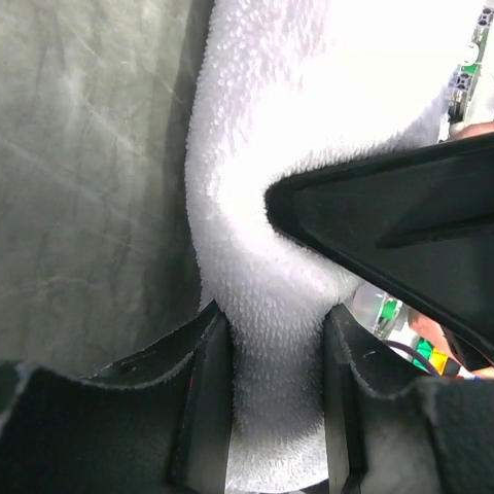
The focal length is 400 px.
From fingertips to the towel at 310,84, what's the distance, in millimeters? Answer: 81
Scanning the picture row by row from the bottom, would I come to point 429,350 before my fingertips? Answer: yes
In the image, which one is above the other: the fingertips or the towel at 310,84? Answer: the towel at 310,84
